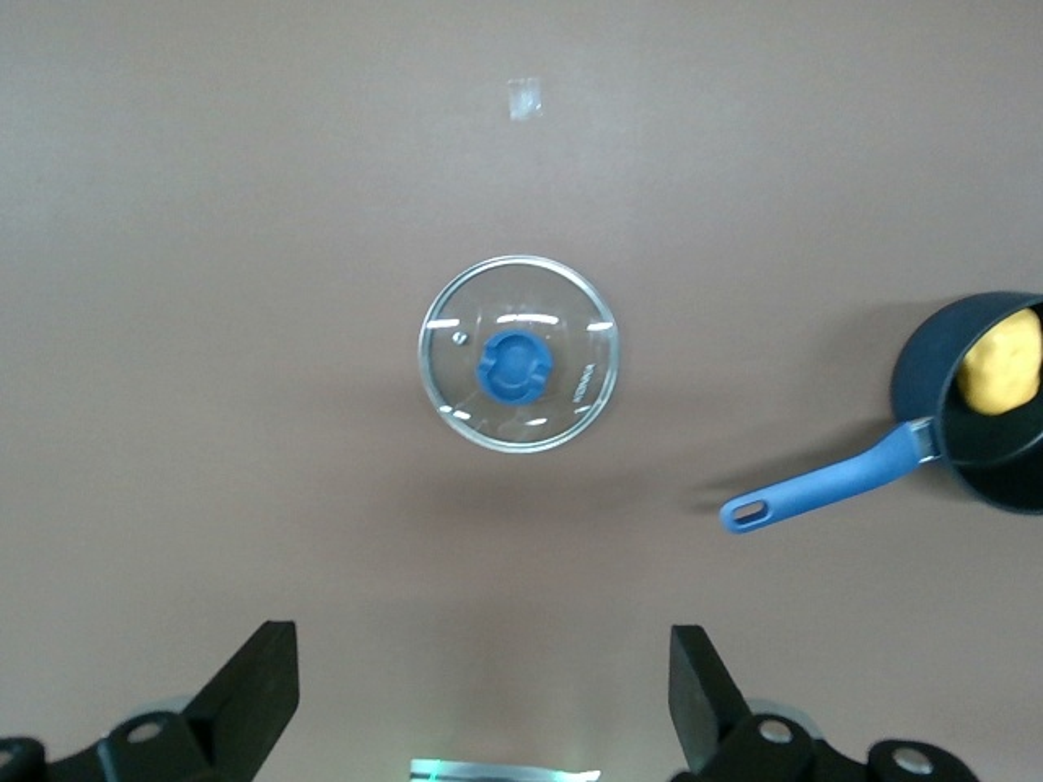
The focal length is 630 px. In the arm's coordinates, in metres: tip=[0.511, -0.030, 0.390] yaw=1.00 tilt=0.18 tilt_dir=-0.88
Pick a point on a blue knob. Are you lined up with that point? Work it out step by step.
Blue knob: pixel (515, 365)
Where the gripper would land: (536, 362)
Gap right in the picture: about -0.017 m
Gap up in the picture: about -0.003 m
Picture right, in the arm's axes = (cos(yaw), sin(yaw)) = (cos(1.00), sin(1.00)) = (0.540, 0.841)
Picture up, in the arm's axes = (-sin(yaw), cos(yaw)) = (-0.841, 0.540)
Move = gap right * picture right + gap up * picture up = -0.017 * (0.540, 0.841) + (-0.003) * (-0.841, 0.540) = (-0.007, -0.016) m
New position = tip + move = (0.511, -0.030) + (-0.007, -0.016) = (0.504, -0.046) m
Distance to move = sqrt((-0.007)^2 + (-0.016)^2) = 0.017 m
Lined up (within 0.02 m)? 0.017 < 0.02, so yes
